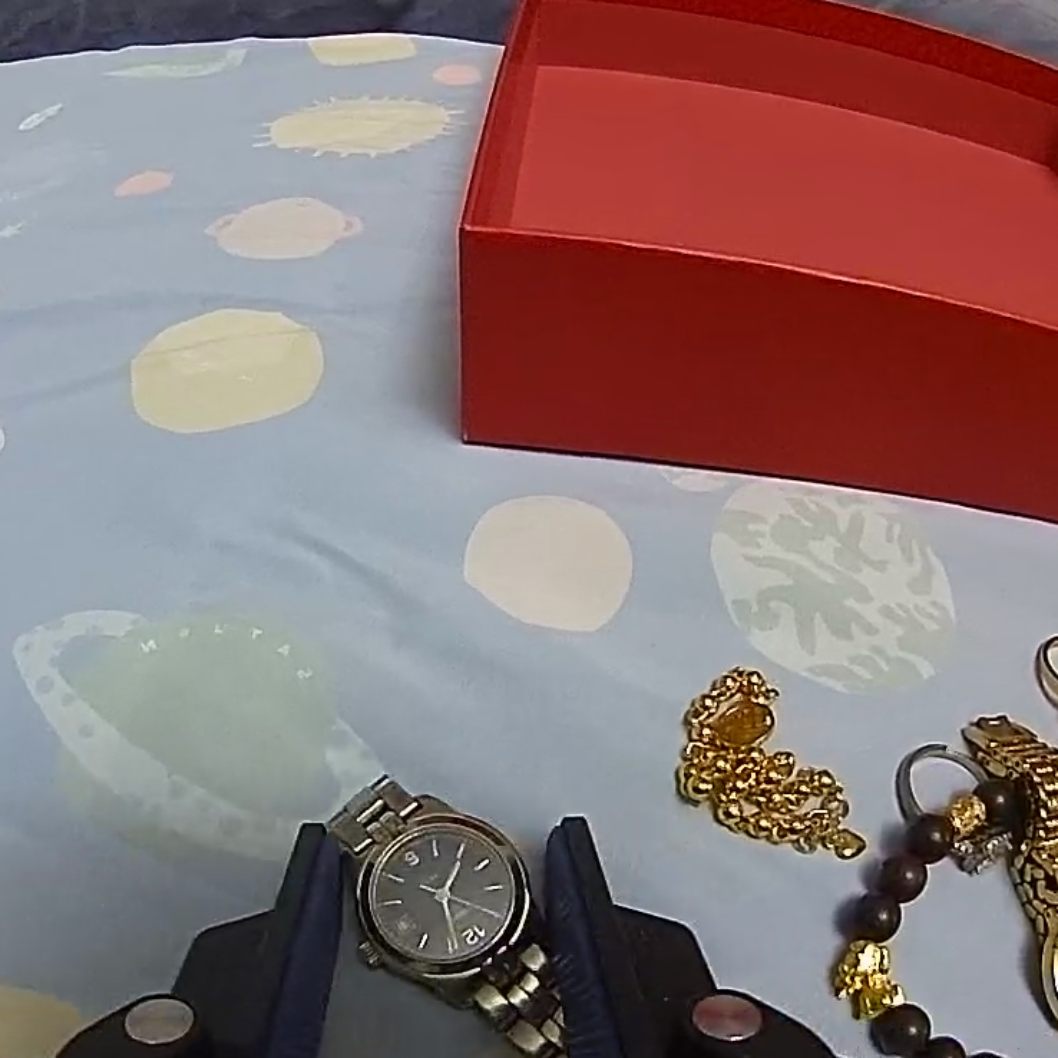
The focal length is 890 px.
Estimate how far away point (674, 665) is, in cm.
14.6
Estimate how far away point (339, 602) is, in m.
0.153
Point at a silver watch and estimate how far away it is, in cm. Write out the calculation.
Pixel: (442, 889)
Edges: (428, 989), (513, 844)
Size in the image = sqrt((513 - 428)**2 + (989 - 844)**2) = 168 px
Real size ~ 2.3 cm
Depth = focal length * real size / size in the image = 890 * 2.3 / 168 = 12.2 cm
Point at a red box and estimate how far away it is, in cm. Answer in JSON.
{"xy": [792, 235], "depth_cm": 23.0}
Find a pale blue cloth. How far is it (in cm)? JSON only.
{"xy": [162, 644], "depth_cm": 14.8}
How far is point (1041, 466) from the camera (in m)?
0.153
